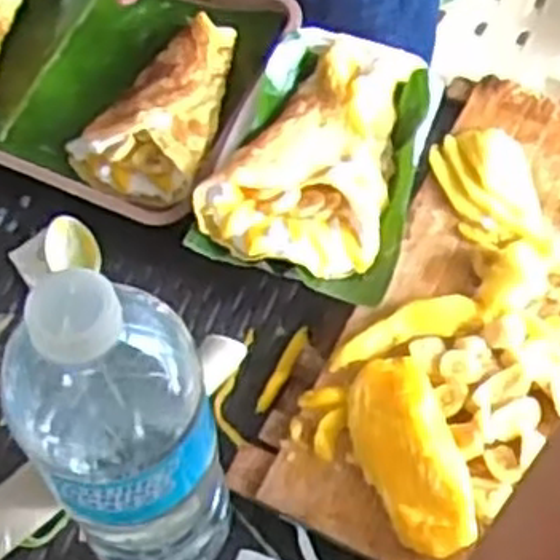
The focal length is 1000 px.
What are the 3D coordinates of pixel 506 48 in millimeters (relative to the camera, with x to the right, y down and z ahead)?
(247, -252, 1094)

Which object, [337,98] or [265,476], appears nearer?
[265,476]

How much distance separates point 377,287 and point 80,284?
27.9 cm

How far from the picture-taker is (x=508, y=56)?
1083 millimetres

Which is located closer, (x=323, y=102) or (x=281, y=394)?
(x=281, y=394)

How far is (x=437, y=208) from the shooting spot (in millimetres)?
620

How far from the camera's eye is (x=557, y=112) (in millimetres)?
655

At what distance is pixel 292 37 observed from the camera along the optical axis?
0.653 meters

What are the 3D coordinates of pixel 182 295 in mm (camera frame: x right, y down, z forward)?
(-59, 10, 607)

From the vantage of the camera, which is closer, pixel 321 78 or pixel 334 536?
pixel 334 536

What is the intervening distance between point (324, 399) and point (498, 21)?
0.706 meters

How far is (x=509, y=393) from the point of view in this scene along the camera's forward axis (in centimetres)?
55.3

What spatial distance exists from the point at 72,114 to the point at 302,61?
0.158 m

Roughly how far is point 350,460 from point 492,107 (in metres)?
0.255

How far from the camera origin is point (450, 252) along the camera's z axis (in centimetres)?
60.8

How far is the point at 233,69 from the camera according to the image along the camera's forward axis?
0.696 m

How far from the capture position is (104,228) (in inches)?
24.39

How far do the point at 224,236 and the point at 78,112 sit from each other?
157mm

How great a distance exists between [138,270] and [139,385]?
0.236 meters

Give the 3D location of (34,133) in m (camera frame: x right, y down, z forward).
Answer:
(-0.164, -0.098, 0.669)

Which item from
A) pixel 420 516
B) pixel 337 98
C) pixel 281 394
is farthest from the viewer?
pixel 337 98

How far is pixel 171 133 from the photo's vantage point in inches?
24.87

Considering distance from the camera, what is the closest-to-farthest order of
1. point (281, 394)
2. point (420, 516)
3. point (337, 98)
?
point (420, 516) < point (281, 394) < point (337, 98)
